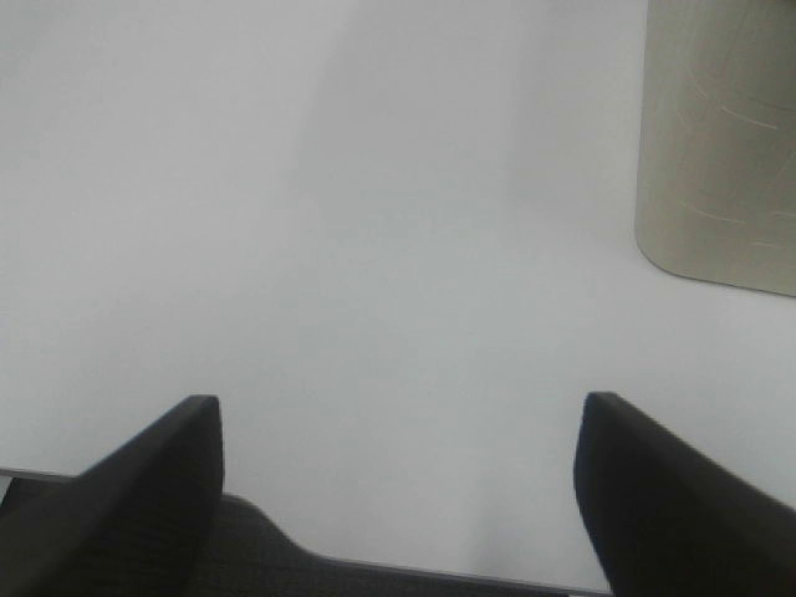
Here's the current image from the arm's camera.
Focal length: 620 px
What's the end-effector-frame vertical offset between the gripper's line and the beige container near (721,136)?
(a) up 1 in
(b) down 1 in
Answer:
(a) up 1 in
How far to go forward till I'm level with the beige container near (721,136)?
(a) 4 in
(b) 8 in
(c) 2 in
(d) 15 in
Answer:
(b) 8 in
